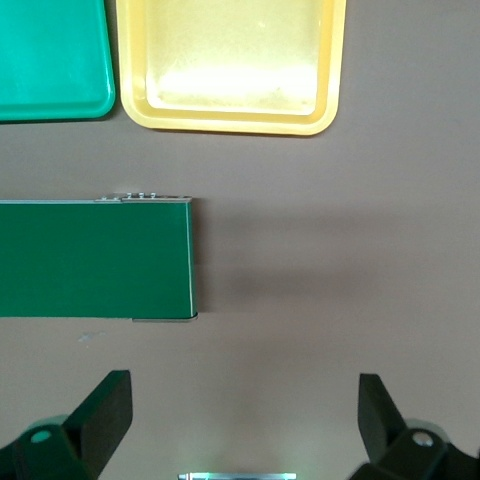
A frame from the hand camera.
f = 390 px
In the left-right direction, how far is the yellow tray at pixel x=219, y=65 from the fingers in millimeters? Answer in JSON. Count right as positive.
Answer: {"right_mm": -55}
The yellow tray is how far from the camera in millimeters? Answer in JSON.
Answer: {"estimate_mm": 486}
